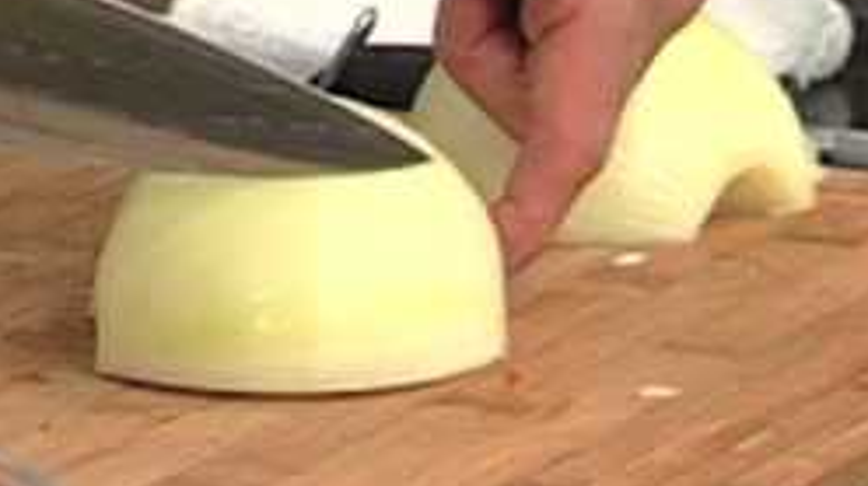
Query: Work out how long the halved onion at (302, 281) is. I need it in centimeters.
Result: 9.8 cm.
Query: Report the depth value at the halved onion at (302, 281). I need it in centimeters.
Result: 190.8 cm.
